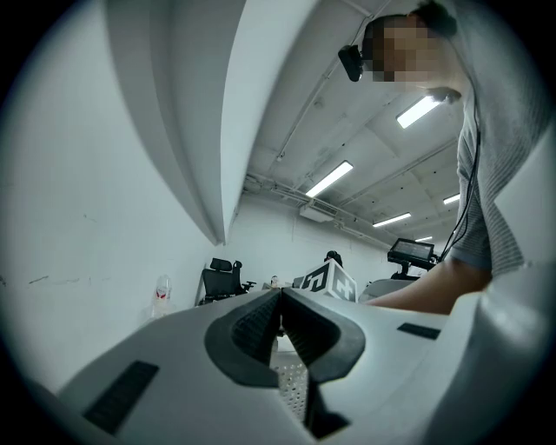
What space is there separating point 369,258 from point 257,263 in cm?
464.2

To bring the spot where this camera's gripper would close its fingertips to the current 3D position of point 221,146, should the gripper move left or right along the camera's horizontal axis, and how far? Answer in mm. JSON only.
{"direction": "left", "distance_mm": 210}

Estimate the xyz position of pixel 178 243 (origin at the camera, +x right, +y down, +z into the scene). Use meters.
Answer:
(-0.589, 0.130, 0.658)

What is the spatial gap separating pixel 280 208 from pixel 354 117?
119.30 inches

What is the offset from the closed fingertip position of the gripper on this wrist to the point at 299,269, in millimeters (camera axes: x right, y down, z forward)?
(614, 1405, 3693)

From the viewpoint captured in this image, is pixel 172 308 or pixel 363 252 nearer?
pixel 172 308

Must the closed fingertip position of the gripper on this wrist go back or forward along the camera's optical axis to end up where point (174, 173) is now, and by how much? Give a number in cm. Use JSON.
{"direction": "forward", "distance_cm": 30.7}

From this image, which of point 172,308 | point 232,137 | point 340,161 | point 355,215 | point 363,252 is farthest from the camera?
point 363,252

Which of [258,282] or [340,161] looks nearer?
[340,161]

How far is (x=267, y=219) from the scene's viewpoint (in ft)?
12.73

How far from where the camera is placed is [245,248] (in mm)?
3487

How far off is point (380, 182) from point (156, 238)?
3.88 metres

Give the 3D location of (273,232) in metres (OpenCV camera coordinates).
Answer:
(-0.161, 0.318, 3.841)

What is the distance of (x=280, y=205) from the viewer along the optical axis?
162.18 inches

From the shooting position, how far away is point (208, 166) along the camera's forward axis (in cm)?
50.7

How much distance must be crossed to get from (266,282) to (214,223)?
264.7 centimetres

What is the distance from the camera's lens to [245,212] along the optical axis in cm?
372.5

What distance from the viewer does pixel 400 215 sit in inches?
119.85

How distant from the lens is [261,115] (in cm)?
124.8

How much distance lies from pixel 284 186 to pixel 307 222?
1.58 metres

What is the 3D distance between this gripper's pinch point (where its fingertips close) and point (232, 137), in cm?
61.7

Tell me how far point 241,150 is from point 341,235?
4.66m

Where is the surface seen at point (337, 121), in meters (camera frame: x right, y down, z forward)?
(0.948, -1.624, 1.706)

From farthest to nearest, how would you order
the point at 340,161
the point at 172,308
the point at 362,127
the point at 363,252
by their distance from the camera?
the point at 363,252 > the point at 340,161 > the point at 362,127 > the point at 172,308

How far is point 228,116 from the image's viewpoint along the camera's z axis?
346 mm

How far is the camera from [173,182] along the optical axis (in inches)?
17.09

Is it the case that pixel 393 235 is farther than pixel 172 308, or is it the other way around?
pixel 393 235
